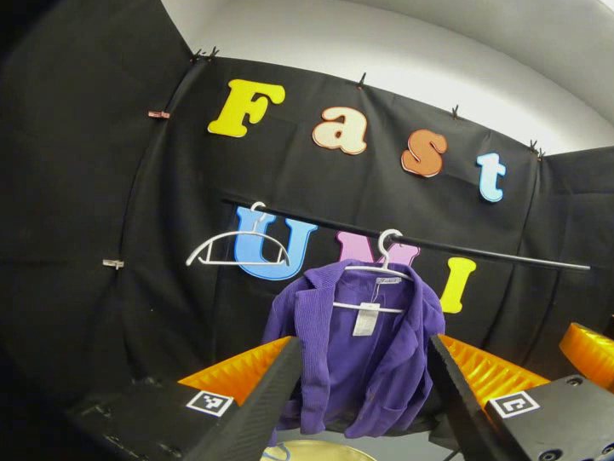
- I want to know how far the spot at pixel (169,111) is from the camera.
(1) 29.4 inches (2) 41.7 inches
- 2
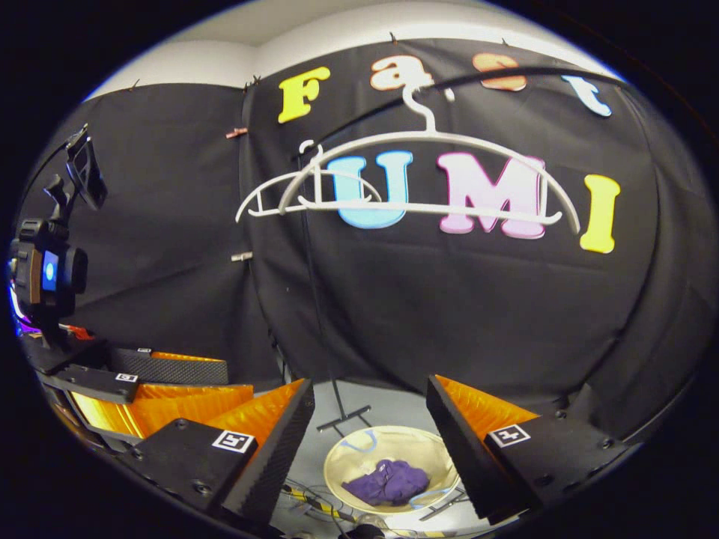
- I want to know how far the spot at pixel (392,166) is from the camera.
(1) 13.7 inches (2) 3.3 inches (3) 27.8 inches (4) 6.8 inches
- 3
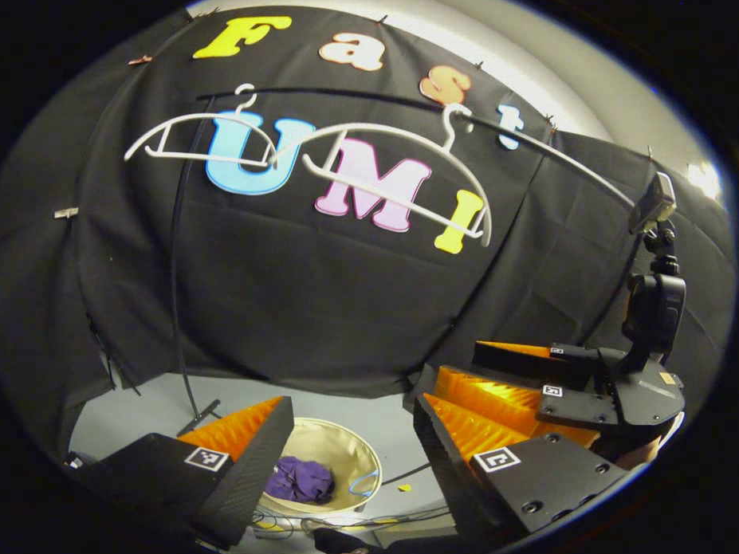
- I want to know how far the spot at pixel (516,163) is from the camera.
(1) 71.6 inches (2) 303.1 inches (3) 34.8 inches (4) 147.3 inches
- 3
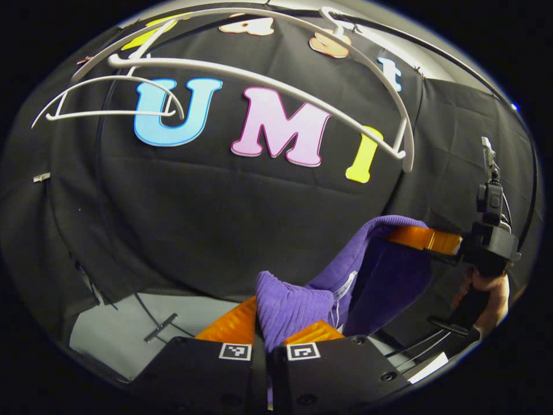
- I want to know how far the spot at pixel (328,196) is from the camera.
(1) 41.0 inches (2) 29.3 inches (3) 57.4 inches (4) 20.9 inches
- 2
